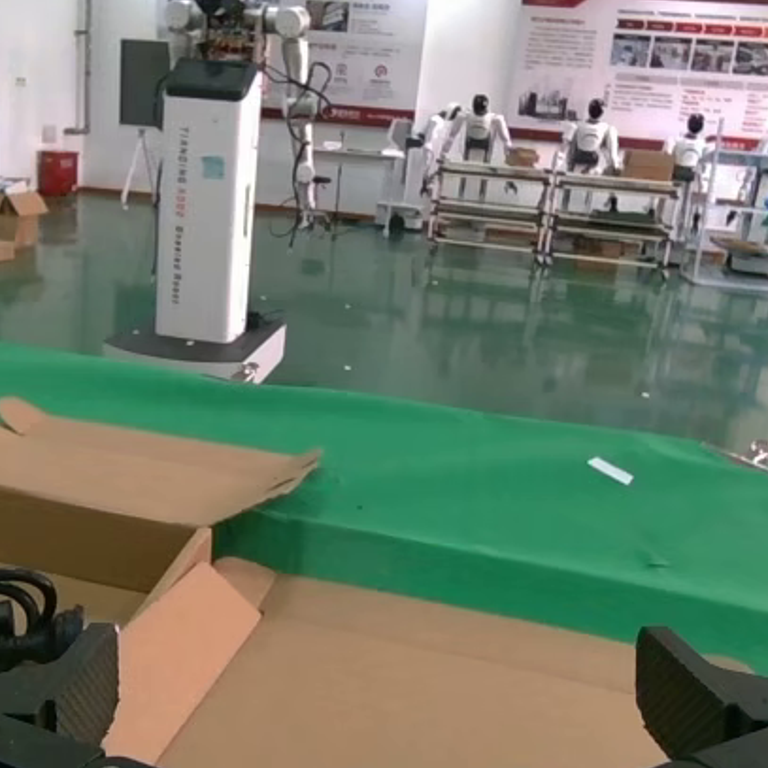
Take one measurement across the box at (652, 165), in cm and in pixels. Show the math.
True size ~ 34.6 cm
Endpoints: (626, 164), (673, 167)
Size in pixels = sqrt((673 - 626)**2 + (167 - 164)**2) = 47 px
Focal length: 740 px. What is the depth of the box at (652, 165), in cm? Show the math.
Distance from the camera = focal length * true size / size in pixels = 740 * 34.6 / 47 = 544.8 cm
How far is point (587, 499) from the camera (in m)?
0.608
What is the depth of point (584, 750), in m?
0.353
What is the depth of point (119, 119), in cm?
673.2
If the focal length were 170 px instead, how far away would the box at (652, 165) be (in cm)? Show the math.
Distance from the camera = focal length * true size / size in pixels = 170 * 34.6 / 47 = 125.1 cm
